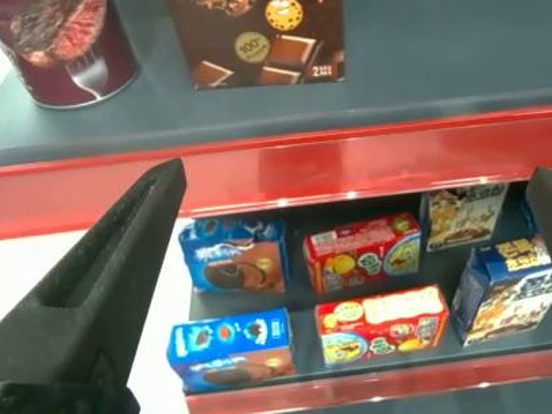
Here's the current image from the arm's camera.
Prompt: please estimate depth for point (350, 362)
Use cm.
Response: 58 centimetres

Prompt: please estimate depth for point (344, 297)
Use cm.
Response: 64 centimetres

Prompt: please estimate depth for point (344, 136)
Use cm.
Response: 26 centimetres

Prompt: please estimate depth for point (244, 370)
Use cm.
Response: 56 centimetres

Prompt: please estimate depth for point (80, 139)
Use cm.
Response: 27 centimetres

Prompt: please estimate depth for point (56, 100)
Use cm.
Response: 28 centimetres

